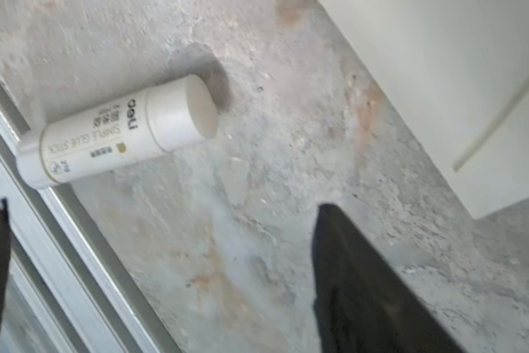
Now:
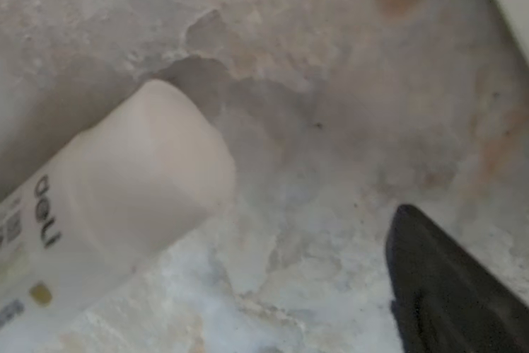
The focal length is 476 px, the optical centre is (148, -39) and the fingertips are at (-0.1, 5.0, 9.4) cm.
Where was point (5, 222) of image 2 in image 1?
[110, 113]
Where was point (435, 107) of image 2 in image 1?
[322, 82]
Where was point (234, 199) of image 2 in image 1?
[223, 132]
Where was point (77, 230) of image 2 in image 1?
[145, 127]
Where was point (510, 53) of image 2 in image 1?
[354, 51]
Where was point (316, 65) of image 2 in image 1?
[254, 51]
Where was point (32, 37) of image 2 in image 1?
[127, 28]
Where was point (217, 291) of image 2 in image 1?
[220, 201]
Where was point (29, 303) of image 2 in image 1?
[115, 149]
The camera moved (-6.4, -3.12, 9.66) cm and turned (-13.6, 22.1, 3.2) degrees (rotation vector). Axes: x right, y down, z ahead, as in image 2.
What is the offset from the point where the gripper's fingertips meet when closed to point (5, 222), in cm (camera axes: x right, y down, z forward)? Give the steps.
Match in image 1: (110, 113)
Lens distortion: small
Without the rotation = (110, 113) rotated by (13.6, -22.1, -3.2) degrees = (-78, 11)
Shift in y = 11 - 222 = -211 px
Pixels from centre = 11 - (-39) = 50 px
Depth = (focal length * move down - pixels from centre * move ahead) / shift = (476 * (-3.12) - 50 * 9.66) / (-211) = (-1485.12 - 483) / (-211) = -1968.12 / (-211) = 9.3 cm
Right of the camera: about -2.8 cm
Down from the camera: about 4.8 cm
Offset = (right, down, depth) - fingertips = (-2.8, 4.8, 9.3) - (-0.1, 5.0, 9.4) = (-2.7, -0.2, -0.1) cm
Would closing now pinch that exact spot? maybe
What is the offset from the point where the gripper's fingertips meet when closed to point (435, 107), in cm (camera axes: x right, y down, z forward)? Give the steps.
Match in image 1: (322, 82)
Lens distortion: small
Without the rotation = (322, 82) rotated by (13.6, -22.1, -3.2) degrees = (131, -42)
Shift in x = 131 - 435 = -304 px
Pixels from centre = 131 - 148 = -17 px
Depth = (focal length * move right - pixels from centre * move ahead) / shift = (476 * (-6.4) - (-17) * 9.66) / (-304) = (-3046.4 - (-164.22)) / (-304) = -2882.18 / (-304) = 9.5 cm
Right of the camera: about 5.7 cm
Down from the camera: about 2.7 cm
Offset = (right, down, depth) - fingertips = (5.7, 2.7, 9.5) - (-0.1, 5.0, 9.4) = (5.8, -2.3, 0.1) cm
Would closing now pinch that exact spot? no
